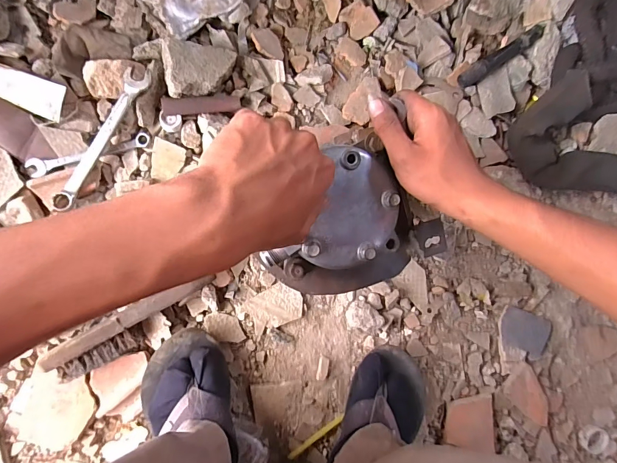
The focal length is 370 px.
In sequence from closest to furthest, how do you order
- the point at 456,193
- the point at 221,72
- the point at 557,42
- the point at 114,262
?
the point at 114,262 → the point at 456,193 → the point at 221,72 → the point at 557,42

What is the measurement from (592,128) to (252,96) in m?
0.517

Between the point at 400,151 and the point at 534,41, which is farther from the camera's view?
the point at 534,41

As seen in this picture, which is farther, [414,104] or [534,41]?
[534,41]

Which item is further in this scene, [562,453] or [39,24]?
[562,453]

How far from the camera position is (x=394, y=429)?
47.8 centimetres

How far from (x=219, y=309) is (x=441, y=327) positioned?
332 mm

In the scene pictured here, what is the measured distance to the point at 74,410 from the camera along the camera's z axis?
478 millimetres

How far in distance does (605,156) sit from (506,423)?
0.424 metres

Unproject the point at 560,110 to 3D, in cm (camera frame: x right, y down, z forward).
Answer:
(35.8, -17.1, 51.9)

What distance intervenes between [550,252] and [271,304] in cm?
35.0

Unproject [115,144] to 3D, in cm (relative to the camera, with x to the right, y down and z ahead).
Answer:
(-26.0, -11.7, 49.2)

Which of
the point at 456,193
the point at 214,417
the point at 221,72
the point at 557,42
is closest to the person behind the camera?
the point at 456,193

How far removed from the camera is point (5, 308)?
0.496 feet

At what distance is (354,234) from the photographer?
1.136 ft

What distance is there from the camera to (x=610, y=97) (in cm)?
54.6

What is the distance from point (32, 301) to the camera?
0.156m

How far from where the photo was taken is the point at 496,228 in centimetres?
29.0

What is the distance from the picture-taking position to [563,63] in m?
0.539

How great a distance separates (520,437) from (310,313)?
15.00 inches

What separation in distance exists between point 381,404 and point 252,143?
0.403 meters

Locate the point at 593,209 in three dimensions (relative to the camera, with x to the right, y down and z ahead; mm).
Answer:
(459, -35, 589)

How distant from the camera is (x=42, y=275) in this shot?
15.8cm
